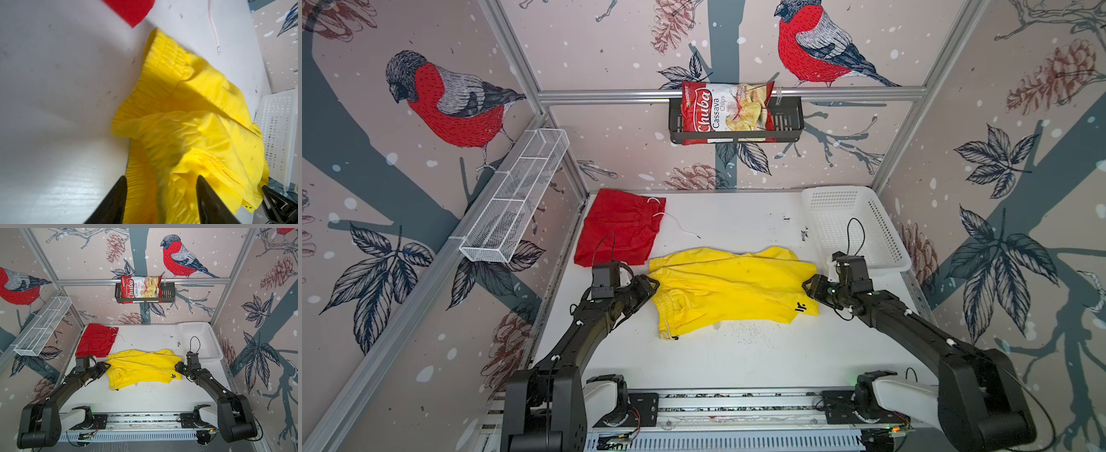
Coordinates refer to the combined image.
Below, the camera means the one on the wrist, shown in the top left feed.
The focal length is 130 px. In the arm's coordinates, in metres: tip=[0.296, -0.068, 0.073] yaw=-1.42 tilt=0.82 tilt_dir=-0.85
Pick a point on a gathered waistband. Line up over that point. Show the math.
Gathered waistband: at (164, 63)
Going straight down, the gripper lands at: (122, 155)
Gap right in the picture ≈ 0.036 m
Gap up in the picture ≈ 0.094 m
Picture right, in the arm's axes = (cos(yaw), sin(yaw)) = (cos(-1.42), sin(-1.42)) = (0.150, -0.989)
Picture up, in the arm's axes = (-sin(yaw), cos(yaw)) = (0.989, 0.150)
Move = gap right × picture right + gap up × picture up = 0.036 × (0.150, -0.989) + 0.094 × (0.989, 0.150) = (0.098, -0.022) m
Goal = tip + move = (0.296, -0.068) + (0.098, -0.022) = (0.394, -0.090) m
Distance to move = √(0.098² + (-0.022)²) = 0.100 m
Lined up to begin with (within 0.02 m)? 0.100 ≥ 0.02, so no
